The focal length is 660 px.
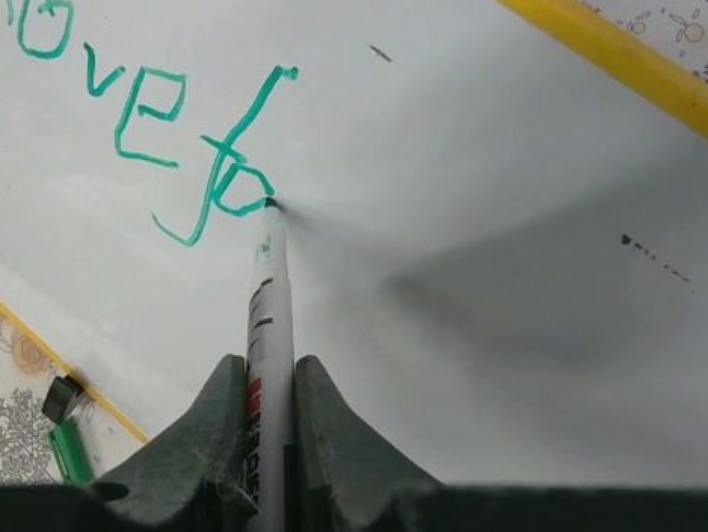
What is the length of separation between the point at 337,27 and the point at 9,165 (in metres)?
0.171

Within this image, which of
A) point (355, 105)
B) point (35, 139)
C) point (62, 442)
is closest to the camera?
point (355, 105)

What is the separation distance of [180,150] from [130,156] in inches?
1.00

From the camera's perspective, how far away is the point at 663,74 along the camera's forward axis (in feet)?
0.386

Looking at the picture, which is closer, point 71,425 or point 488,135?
point 488,135

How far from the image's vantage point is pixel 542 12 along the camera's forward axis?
0.121 metres

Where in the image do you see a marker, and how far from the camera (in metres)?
(270,272), 0.152 metres

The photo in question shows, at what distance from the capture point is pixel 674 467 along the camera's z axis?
160 mm

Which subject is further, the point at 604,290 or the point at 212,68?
the point at 212,68

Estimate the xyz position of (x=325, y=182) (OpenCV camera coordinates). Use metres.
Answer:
(-0.008, -0.021, 0.169)

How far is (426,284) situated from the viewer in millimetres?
169

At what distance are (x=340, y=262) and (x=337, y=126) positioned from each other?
4.0 cm

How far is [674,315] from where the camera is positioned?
0.140m

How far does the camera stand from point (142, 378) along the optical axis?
285 mm

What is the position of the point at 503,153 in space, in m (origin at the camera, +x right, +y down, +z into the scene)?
(0.030, -0.023, 0.140)

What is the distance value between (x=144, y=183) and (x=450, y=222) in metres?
0.108

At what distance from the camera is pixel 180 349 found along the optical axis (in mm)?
252

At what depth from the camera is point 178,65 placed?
17.6 cm
